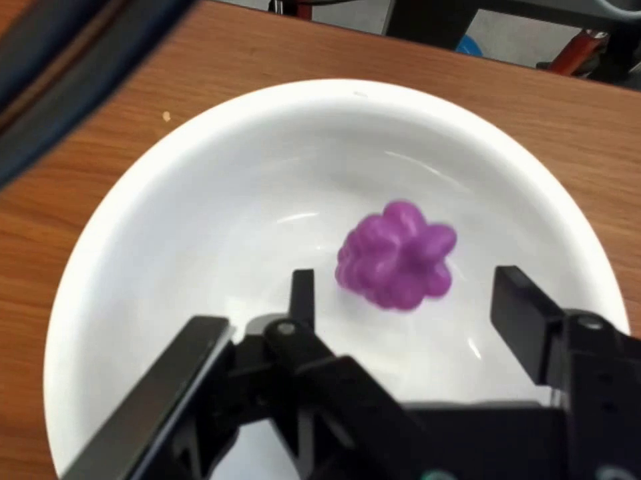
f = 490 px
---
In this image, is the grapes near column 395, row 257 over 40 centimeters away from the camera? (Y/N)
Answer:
N
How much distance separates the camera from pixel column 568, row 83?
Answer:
27.3 centimeters
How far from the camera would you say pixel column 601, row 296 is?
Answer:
18.0 centimeters
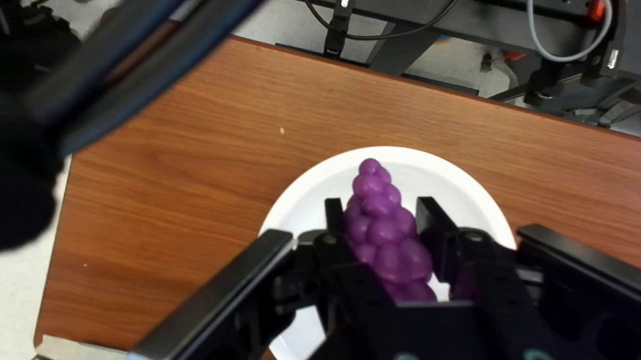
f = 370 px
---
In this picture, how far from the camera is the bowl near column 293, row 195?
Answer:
28.4 centimeters
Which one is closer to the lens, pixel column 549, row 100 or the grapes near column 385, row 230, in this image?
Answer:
The grapes near column 385, row 230
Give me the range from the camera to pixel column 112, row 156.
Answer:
35.2 centimeters
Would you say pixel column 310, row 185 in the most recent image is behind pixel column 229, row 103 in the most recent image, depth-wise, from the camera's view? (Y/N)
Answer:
N
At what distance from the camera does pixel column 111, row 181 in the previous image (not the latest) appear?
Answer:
25.9 centimeters
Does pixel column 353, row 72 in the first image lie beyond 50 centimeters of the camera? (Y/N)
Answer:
N
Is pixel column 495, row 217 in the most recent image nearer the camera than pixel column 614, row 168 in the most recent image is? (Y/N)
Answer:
Y
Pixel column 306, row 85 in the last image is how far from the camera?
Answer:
34.8 centimeters
